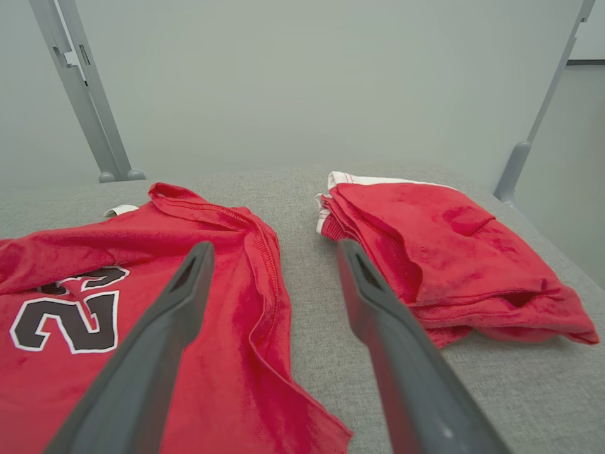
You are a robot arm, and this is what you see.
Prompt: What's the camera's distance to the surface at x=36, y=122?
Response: 59 centimetres

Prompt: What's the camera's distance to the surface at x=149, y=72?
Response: 57 centimetres

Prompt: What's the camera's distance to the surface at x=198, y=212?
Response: 28 centimetres

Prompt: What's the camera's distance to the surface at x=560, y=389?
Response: 20 centimetres

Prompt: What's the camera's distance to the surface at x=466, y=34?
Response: 64 centimetres

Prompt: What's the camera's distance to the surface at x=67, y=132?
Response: 61 centimetres

